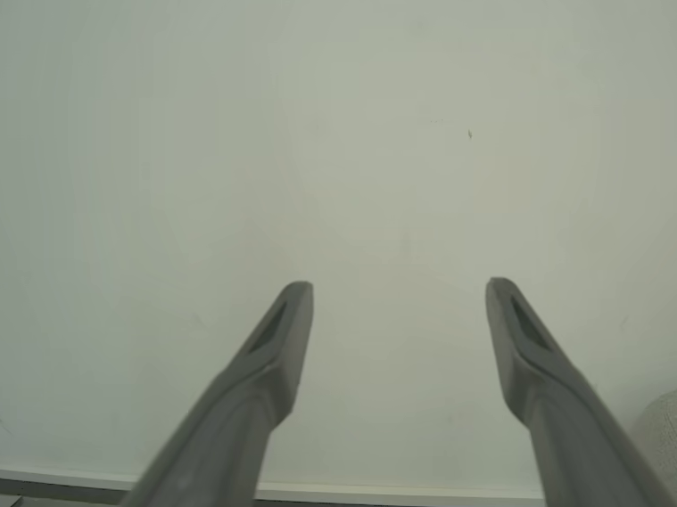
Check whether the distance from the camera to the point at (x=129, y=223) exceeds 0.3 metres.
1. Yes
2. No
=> 1
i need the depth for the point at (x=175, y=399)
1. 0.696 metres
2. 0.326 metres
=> 1
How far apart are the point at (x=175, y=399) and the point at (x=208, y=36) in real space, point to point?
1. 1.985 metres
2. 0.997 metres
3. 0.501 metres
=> 3
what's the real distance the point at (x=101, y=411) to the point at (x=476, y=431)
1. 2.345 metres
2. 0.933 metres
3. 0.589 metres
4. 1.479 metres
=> 3
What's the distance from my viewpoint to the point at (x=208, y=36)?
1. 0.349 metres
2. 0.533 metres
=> 2
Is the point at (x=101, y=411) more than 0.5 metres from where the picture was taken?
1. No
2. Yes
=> 2
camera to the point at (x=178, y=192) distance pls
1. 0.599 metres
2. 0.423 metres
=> 1
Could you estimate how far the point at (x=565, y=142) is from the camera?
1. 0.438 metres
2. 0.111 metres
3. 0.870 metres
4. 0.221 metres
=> 1
